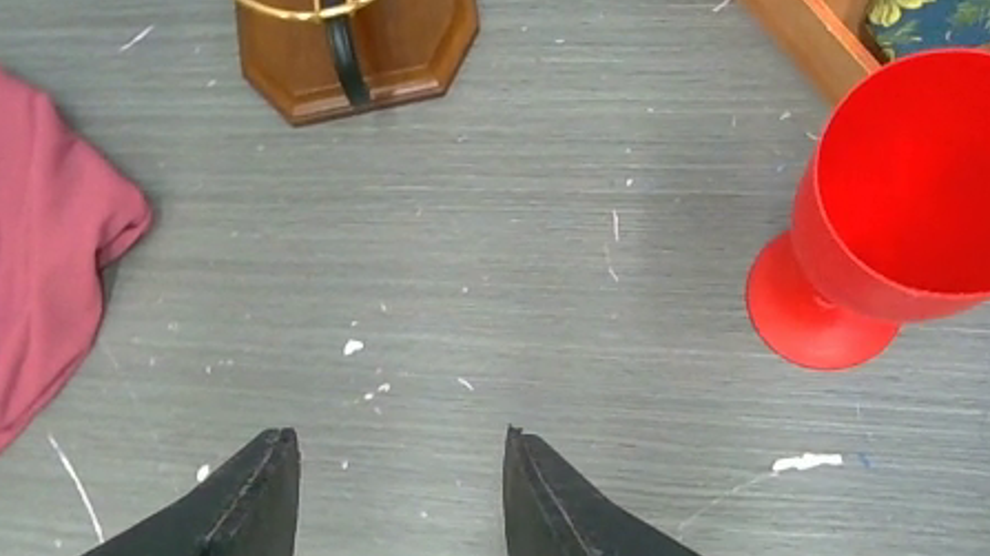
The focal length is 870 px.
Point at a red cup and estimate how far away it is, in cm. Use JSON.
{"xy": [944, 182], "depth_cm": 33.1}
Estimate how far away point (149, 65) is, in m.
0.526
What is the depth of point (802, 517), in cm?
41.4
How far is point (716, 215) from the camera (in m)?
0.447
